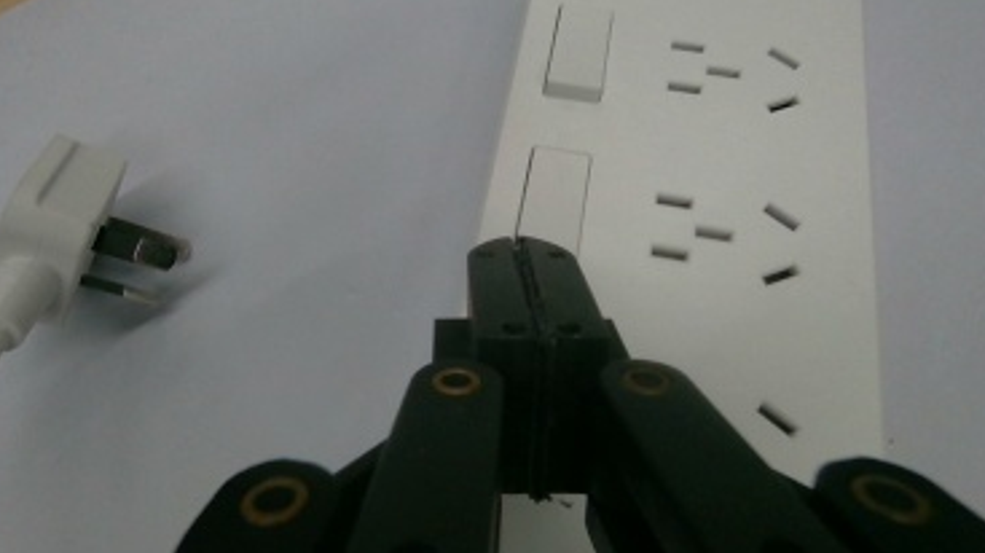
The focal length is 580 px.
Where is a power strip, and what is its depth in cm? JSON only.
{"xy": [683, 154], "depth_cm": 13.5}
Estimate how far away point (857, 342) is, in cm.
11.7
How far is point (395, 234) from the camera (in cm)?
15.8
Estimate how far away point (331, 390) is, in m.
0.144
